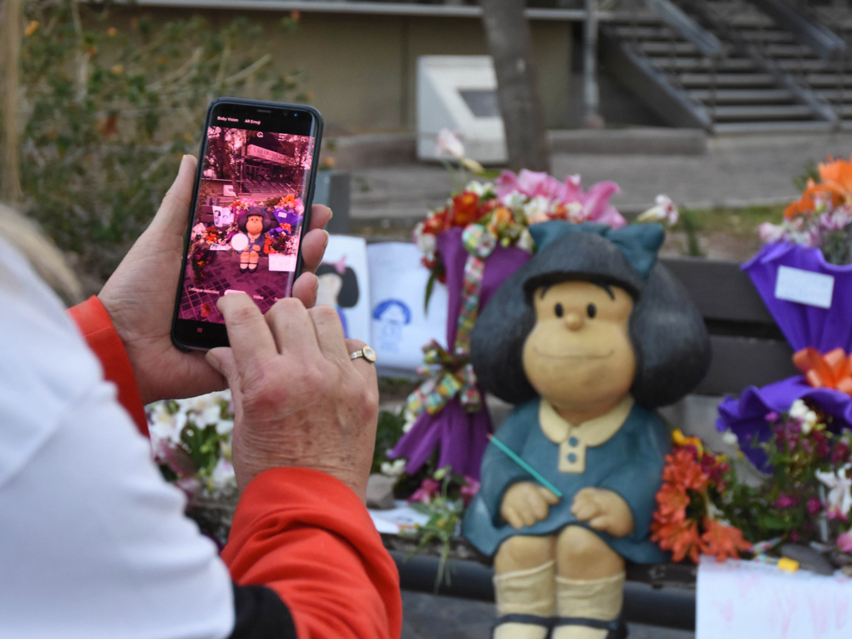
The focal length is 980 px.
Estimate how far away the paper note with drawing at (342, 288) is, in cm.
338.7
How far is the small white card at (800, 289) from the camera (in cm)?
274.4
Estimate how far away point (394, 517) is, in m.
2.834
